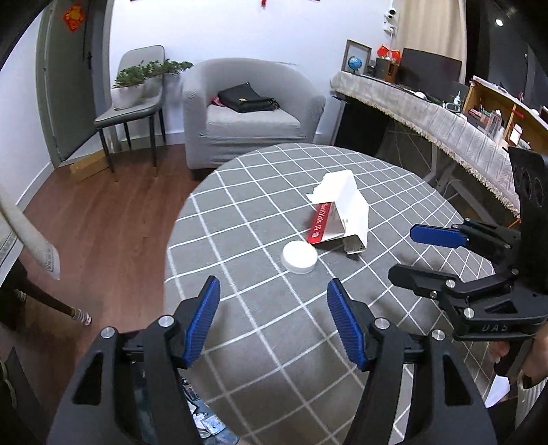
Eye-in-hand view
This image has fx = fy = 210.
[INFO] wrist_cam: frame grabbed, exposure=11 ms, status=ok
the point near x=299, y=256 vs the spot at x=221, y=173, which is further away
the spot at x=221, y=173
The spot at x=404, y=245 and the spot at x=340, y=343: which is further from the camera?
the spot at x=404, y=245
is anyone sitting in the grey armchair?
No, nobody is sitting in it.
What's the range from the camera to the counter near x=239, y=342?
12.6 cm
If you measured from the camera, how much farther would the spot at x=112, y=211 be than the spot at x=324, y=333?
74.1 cm
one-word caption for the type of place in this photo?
Home
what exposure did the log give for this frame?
11 ms
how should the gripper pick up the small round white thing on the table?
Close the fingers gently around its sides so it doesn't roll or slip away.
